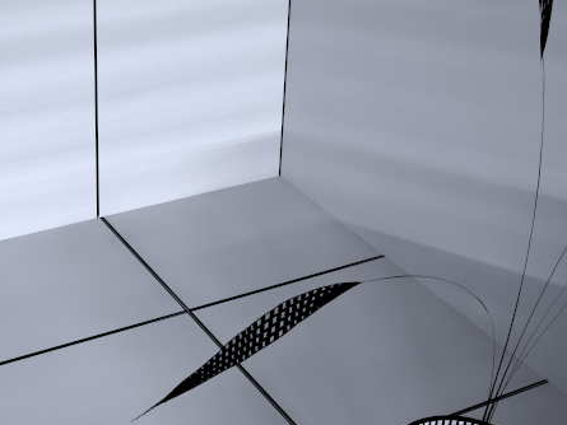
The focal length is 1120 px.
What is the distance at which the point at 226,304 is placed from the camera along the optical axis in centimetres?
281

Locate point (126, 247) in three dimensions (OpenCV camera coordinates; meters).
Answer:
(-0.42, 0.09, 3.02)

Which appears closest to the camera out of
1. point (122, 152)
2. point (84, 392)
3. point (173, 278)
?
point (84, 392)

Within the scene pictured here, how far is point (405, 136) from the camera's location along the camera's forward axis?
2.87m

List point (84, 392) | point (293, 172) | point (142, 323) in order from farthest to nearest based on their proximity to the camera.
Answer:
point (293, 172) → point (142, 323) → point (84, 392)

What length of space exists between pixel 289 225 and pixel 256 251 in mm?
174

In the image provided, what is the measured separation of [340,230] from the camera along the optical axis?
125 inches

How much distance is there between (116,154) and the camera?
10.2 feet

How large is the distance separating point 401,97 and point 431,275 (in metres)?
0.46

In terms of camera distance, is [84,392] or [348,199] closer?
[84,392]

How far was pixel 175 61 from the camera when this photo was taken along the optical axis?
306 cm

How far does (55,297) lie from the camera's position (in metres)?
2.79

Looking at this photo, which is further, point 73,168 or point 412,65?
point 73,168

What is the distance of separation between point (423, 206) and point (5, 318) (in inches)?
42.2

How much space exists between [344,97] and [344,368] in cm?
80

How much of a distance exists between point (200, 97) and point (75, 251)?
0.57 metres

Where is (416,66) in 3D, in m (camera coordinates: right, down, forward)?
(0.32, -0.36, 2.77)

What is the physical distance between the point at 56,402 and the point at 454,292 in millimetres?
1022

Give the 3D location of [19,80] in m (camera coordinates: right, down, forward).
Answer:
(-0.68, -0.34, 2.83)

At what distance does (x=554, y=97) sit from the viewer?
240 cm

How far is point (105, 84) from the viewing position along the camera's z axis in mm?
2973

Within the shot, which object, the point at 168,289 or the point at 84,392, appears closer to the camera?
the point at 84,392

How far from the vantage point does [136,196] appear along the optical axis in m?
3.20
